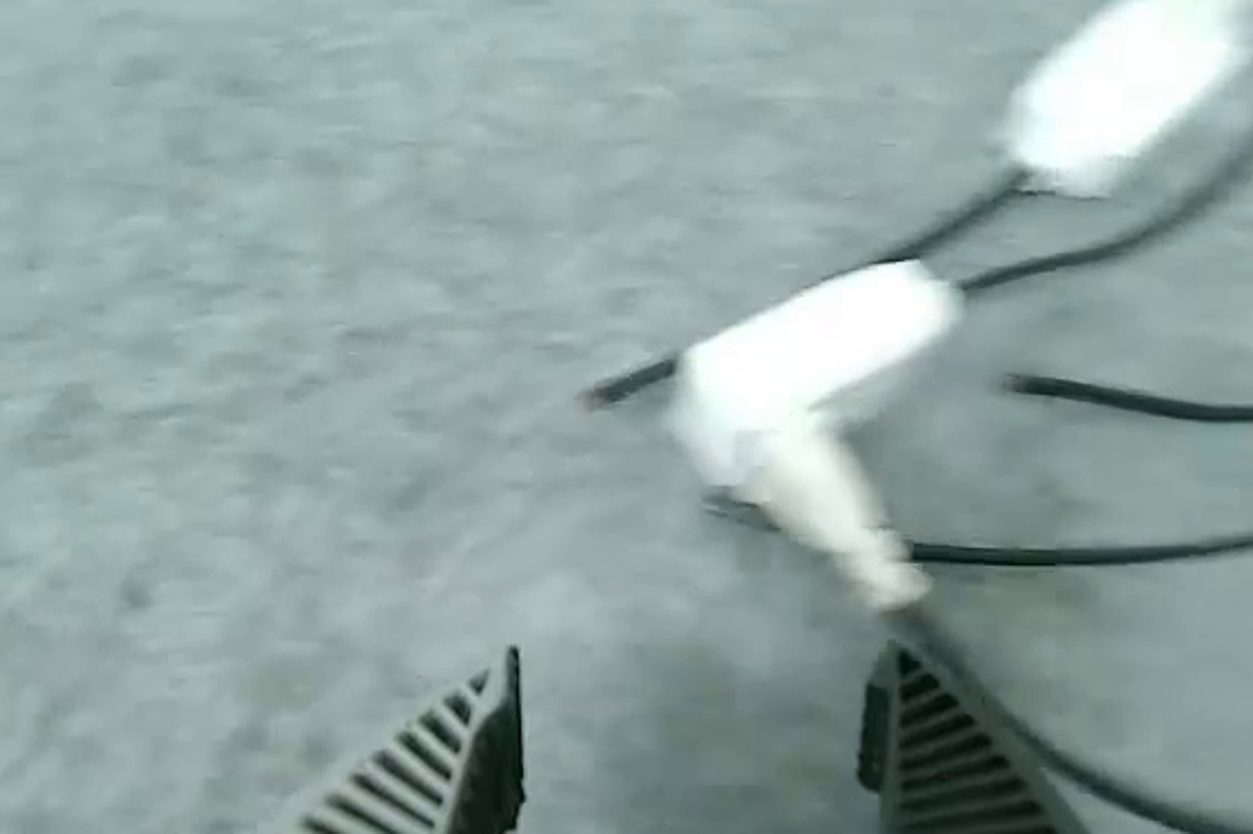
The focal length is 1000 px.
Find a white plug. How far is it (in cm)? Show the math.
Pixel: (1145, 63)
Edges: (1094, 20), (1183, 116)
Apparent size = √((1183 - 1094)² + (116 - 20)²) = 131 px
Real size ≈ 2.8 cm
Distance from the camera = focal length × real size / apparent size = 1000 × 2.8 / 131 = 21.4 cm
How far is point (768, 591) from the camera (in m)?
0.176
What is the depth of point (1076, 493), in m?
0.183
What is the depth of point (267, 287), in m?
0.191
